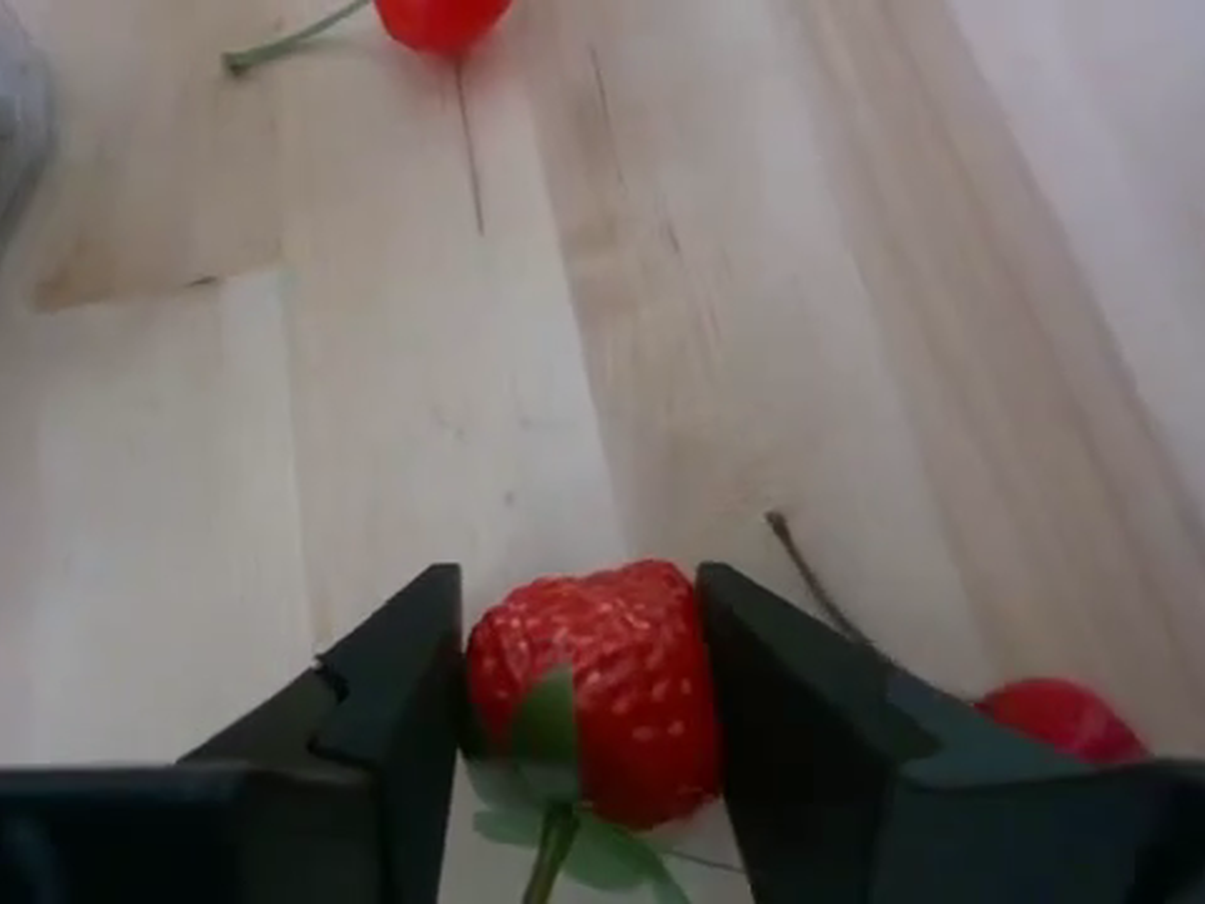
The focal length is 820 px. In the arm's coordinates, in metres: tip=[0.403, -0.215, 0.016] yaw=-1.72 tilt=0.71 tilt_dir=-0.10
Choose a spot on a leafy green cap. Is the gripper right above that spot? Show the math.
Leafy green cap: at (543, 752)
Going straight down, the gripper lands at: (573, 601)
Offset right in the picture ≈ -0.004 m
Offset up in the picture ≈ -0.019 m
Picture right, in the arm's axes = (cos(yaw), sin(yaw)) = (cos(-1.72), sin(-1.72)) = (-0.149, -0.989)
Picture up, in the arm's axes = (-sin(yaw), cos(yaw)) = (0.989, -0.149)
Move = offset right * picture right + offset up * picture up = -0.004 * (-0.149, -0.989) + (-0.019) * (0.989, -0.149) = (-0.018, 0.007) m
Target = tip + move = (0.403, -0.215) + (-0.018, 0.007) = (0.385, -0.208) m
Length of the move = sqrt((-0.018)^2 + 0.007^2) = 0.019 m
Lined up (within 0.02 m)? 0.019 < 0.02, so yes
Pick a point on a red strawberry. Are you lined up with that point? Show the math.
Red strawberry: at (586, 691)
Going straight down, the gripper lands at: (573, 601)
Offset right in the picture ≈ 0.000 m
Offset up in the picture ≈ -0.013 m
Picture right, in the arm's axes = (cos(yaw), sin(yaw)) = (cos(-1.72), sin(-1.72)) = (-0.149, -0.989)
Picture up, in the arm's axes = (-sin(yaw), cos(yaw)) = (0.989, -0.149)
Move = offset right * picture right + offset up * picture up = 0.000 * (-0.149, -0.989) + (-0.013) * (0.989, -0.149) = (-0.013, 0.002) m
Target = tip + move = (0.403, -0.215) + (-0.013, 0.002) = (0.390, -0.213) m
Length of the move = sqrt((-0.013)^2 + 0.002^2) = 0.013 m
Lined up (within 0.02 m)? 0.013 < 0.02, so yes
